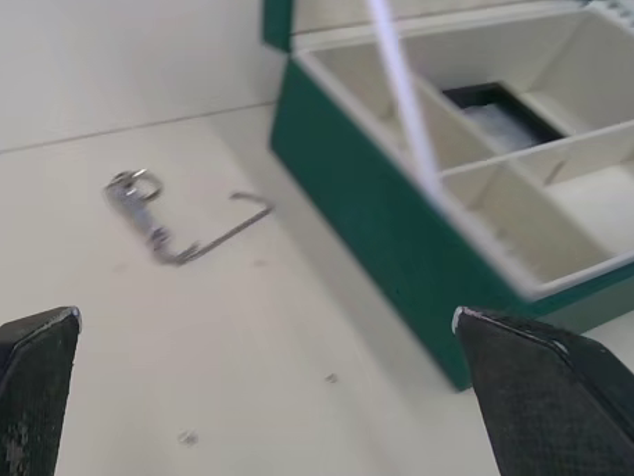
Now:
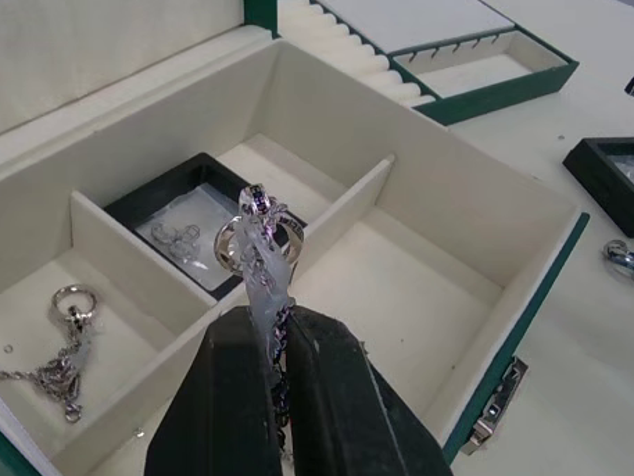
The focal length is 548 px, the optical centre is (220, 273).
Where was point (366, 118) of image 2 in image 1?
out of view
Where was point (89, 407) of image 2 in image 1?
hidden
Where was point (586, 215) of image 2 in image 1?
out of view
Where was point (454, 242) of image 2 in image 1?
out of view
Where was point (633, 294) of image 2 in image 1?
out of view
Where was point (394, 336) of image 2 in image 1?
[628, 241]
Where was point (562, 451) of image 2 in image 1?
out of view
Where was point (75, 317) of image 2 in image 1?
hidden
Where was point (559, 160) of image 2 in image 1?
out of view
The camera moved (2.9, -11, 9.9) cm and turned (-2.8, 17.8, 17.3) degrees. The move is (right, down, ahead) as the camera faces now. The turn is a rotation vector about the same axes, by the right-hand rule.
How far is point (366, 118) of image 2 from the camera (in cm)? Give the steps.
Match in image 1: out of view, so can't triangulate
Estimated depth ≈ 26.3 cm
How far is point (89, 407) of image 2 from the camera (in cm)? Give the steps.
Match in image 1: hidden, so can't triangulate
Estimated depth ≈ 19.5 cm
